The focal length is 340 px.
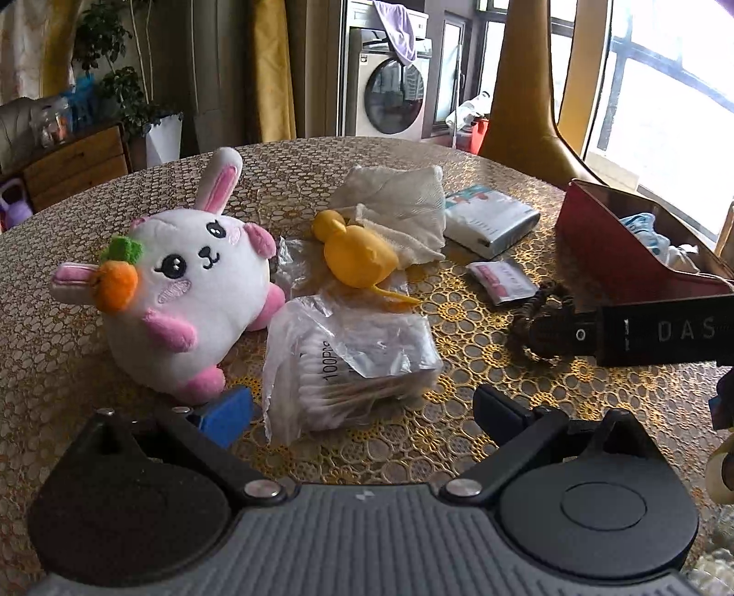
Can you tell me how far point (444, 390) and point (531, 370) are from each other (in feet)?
0.206

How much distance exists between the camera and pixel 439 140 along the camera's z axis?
223.7 centimetres

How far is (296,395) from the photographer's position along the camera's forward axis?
5.98 inches

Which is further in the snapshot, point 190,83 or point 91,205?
point 190,83

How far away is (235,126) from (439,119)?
1.469 metres

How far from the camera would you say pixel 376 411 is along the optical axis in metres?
0.174

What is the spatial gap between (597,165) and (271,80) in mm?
1902

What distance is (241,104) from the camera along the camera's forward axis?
134.5 centimetres

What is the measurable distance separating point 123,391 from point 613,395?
31.5 cm

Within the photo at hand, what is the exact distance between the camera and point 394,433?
0.165 meters

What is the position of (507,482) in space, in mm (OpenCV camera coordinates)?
(31, 38, 62)

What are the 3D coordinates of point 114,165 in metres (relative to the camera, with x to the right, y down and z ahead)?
(-1.109, -0.622, 1.142)

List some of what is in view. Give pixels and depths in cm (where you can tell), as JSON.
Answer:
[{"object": "crinkly clear plastic bag", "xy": [349, 362]}, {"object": "lace-patterned tablecloth", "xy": [413, 445]}, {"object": "fuzzy plush rabbit", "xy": [184, 294], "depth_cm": 13.9}]

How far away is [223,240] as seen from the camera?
0.158 metres

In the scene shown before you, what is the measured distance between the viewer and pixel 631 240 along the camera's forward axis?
22.7 centimetres

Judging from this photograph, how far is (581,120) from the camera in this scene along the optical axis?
2.373 ft

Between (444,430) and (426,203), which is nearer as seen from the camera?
(444,430)
